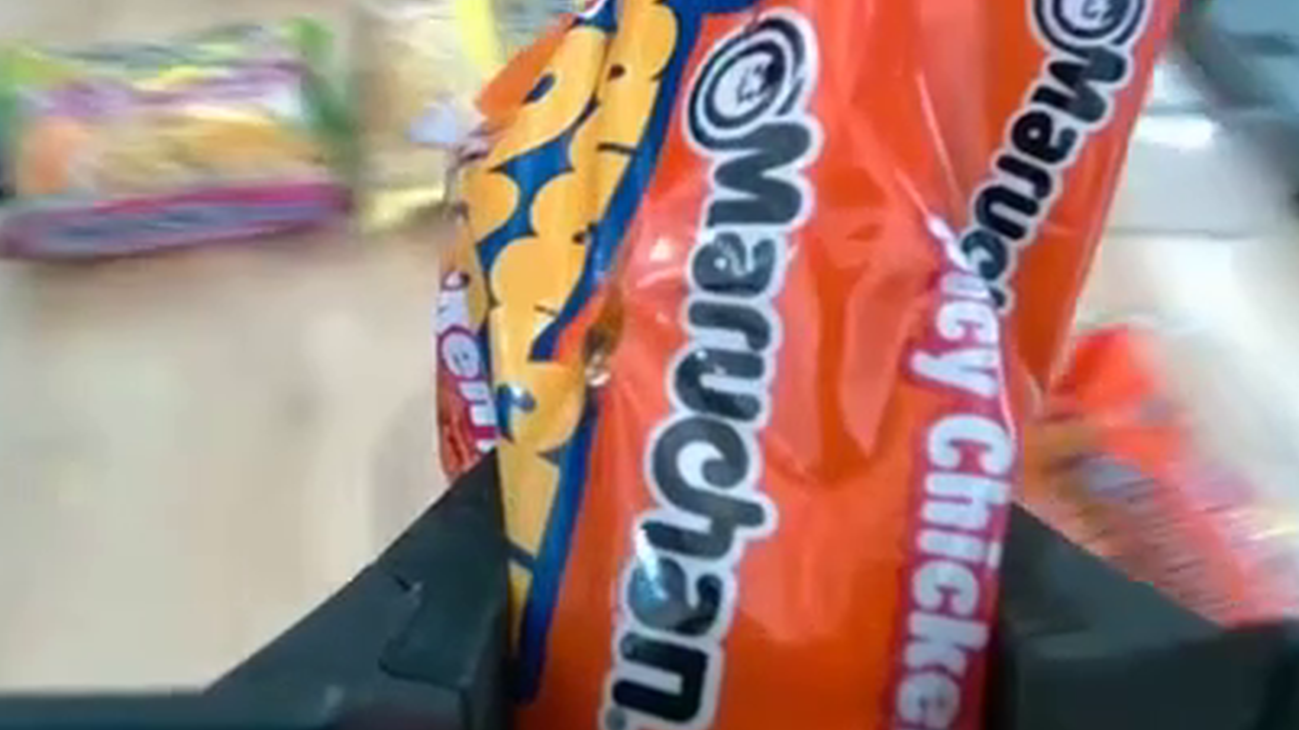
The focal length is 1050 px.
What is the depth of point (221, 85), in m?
0.425
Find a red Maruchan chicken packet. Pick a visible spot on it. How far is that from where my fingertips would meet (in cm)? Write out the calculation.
Where the fingertips would meet: pixel (662, 485), depth: about 10.9 cm
Red Maruchan chicken packet: pixel (815, 344), depth: about 7.1 cm
Ahead = object depth - fingertip depth = 7.1 - 10.9 = -3.8 cm
Right of the fingertips: about 0.7 cm
Down from the fingertips: about -1.6 cm
Total distance = sqrt(ahead^2 + right^2 + down^2) = sqrt((-3.8)^2 + 0.7^2 + (-1.6)^2) = 4.2 cm
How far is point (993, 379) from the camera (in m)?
0.070
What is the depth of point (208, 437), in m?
0.362
